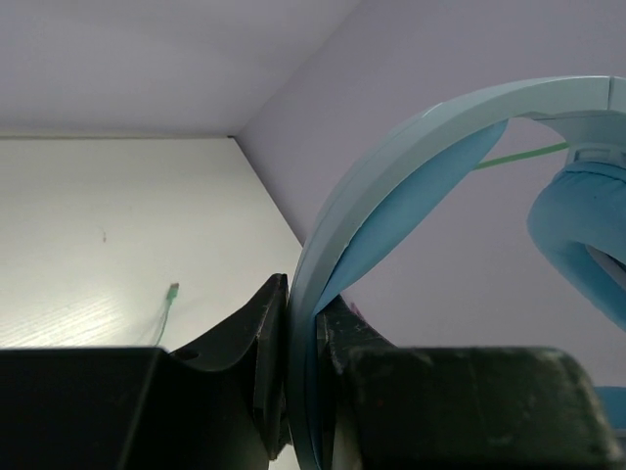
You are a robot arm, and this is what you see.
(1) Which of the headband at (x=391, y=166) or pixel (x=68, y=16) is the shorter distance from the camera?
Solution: the headband at (x=391, y=166)
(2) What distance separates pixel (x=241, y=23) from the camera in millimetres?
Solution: around 648 millimeters
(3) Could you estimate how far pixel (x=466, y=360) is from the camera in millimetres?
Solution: around 32 millimeters
